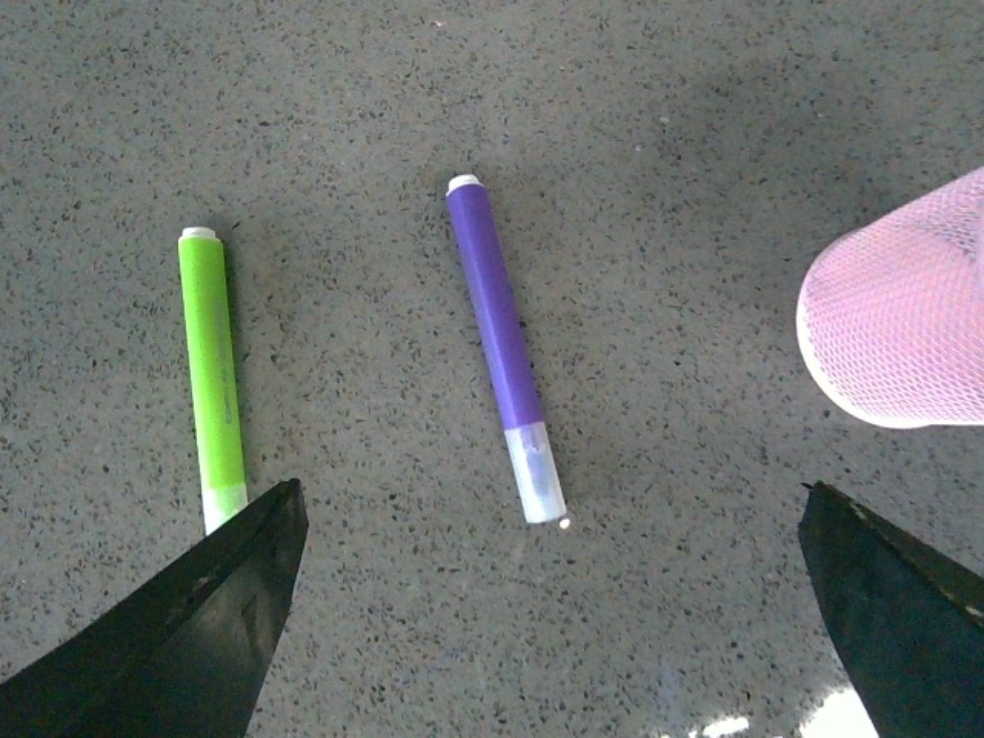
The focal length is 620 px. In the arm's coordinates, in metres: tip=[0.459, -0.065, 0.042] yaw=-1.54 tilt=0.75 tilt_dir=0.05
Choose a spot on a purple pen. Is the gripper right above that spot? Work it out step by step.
Purple pen: pixel (498, 355)
Spot straight below the gripper: (513, 512)
Gap right in the picture: about -0.006 m
Gap up in the picture: about 0.056 m
Picture right, in the arm's axes = (cos(yaw), sin(yaw)) = (cos(-1.54), sin(-1.54)) = (0.031, -1.000)
Picture up, in the arm's axes = (-sin(yaw), cos(yaw)) = (1.000, 0.031)
Move = gap right * picture right + gap up * picture up = -0.006 * (0.031, -1.000) + 0.056 * (1.000, 0.031) = (0.056, 0.008) m
New position = tip + move = (0.459, -0.065) + (0.056, 0.008) = (0.515, -0.057) m
Distance to move = sqrt(0.056^2 + 0.008^2) = 0.057 m
Lined up (within 0.02 m)? 0.057 >= 0.02, so no
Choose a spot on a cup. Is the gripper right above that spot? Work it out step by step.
Cup: pixel (909, 323)
Spot straight below the gripper: (513, 512)
Gap right in the picture: about 0.114 m
Gap up in the picture: about 0.056 m
Picture right, in the arm's axes = (cos(yaw), sin(yaw)) = (cos(-1.54), sin(-1.54)) = (0.031, -1.000)
Picture up, in the arm's axes = (-sin(yaw), cos(yaw)) = (1.000, 0.031)
Move = gap right * picture right + gap up * picture up = 0.114 * (0.031, -1.000) + 0.056 * (1.000, 0.031) = (0.060, -0.112) m
New position = tip + move = (0.459, -0.065) + (0.060, -0.112) = (0.519, -0.177) m
Distance to move = sqrt(0.060^2 + (-0.112)^2) = 0.127 m
Lined up (within 0.02 m)? 0.127 >= 0.02, so no
